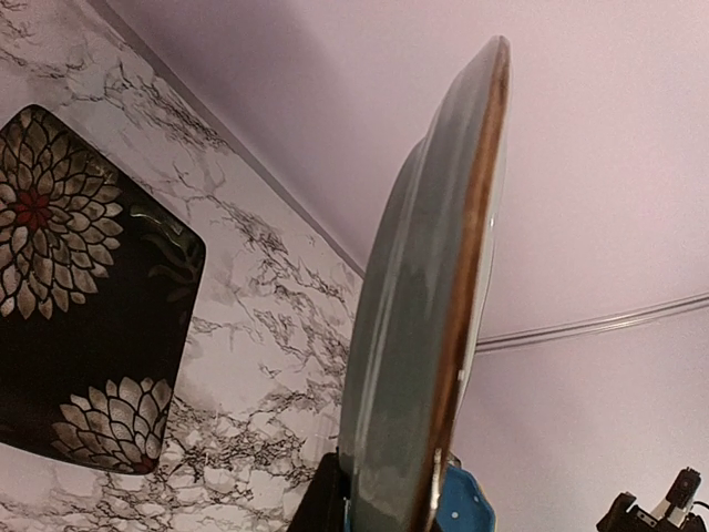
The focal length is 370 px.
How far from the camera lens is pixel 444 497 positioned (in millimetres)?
363

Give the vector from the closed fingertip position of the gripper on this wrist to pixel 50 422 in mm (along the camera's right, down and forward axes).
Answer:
(-186, 35, 64)

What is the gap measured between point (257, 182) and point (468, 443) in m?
0.818

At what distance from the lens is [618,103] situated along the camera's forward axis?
0.336 metres

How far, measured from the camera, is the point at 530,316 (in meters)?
0.841

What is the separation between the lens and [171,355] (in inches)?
9.79

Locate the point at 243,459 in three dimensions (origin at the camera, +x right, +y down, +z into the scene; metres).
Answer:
(-0.111, 0.174, 0.311)

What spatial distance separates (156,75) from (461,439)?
0.980m

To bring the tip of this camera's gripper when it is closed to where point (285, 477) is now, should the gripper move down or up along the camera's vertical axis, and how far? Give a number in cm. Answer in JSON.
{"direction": "down", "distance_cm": 16.5}

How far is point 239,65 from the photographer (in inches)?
12.99

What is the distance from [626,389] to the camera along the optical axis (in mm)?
751

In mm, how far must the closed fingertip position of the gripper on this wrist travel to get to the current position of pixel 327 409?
388

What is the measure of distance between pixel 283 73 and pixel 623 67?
36.8 cm

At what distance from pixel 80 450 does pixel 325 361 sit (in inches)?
13.24

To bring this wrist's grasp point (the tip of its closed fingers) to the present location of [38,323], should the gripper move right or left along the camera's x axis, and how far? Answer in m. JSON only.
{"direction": "left", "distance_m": 0.198}

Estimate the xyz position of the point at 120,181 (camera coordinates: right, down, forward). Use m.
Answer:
(-0.175, -0.067, 0.228)

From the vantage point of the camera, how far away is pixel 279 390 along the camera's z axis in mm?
385

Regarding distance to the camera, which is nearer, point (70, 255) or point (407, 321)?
point (407, 321)

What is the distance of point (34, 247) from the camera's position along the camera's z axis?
17.3cm

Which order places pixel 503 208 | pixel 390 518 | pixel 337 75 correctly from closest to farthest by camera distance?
pixel 390 518, pixel 337 75, pixel 503 208

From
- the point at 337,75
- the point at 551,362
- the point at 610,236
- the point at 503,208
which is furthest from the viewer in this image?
the point at 551,362

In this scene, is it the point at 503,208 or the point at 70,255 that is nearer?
the point at 70,255

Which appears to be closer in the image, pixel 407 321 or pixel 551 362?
pixel 407 321

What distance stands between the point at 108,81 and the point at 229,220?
18.5cm

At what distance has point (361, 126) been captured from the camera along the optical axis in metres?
0.403

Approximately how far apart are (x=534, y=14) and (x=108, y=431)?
48.3 cm

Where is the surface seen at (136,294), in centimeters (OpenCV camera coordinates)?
(-16.4, 1.5, 24.0)
